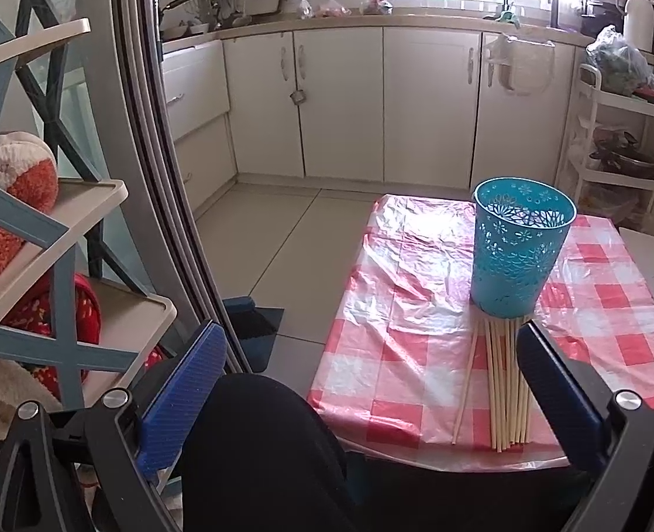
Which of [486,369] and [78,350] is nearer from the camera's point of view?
[78,350]

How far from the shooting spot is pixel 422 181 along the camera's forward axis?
4.769 ft

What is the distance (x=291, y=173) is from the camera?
64.19 inches

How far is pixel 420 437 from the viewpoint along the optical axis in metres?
0.329

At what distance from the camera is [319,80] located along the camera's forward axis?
1.301 metres

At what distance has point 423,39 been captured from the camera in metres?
1.082

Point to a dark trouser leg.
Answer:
(267,486)

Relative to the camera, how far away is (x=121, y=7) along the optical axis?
280 mm

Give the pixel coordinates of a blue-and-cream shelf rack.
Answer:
[19, 209]

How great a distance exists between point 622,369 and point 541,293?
0.177m

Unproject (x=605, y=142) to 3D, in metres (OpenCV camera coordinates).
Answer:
(0.996, -0.419, 0.954)

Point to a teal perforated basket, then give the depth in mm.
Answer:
(518, 251), 370 mm

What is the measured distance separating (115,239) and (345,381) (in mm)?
400

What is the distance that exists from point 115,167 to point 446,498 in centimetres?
83.6

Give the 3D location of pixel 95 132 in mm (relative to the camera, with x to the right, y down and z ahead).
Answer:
(-325, -167, 397)

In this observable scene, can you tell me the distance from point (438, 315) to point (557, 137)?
1.127 m

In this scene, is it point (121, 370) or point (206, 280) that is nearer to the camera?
point (121, 370)

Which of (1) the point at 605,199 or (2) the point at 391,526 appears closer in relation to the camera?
(2) the point at 391,526

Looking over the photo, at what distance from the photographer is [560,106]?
104.2 centimetres

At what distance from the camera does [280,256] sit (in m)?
1.300
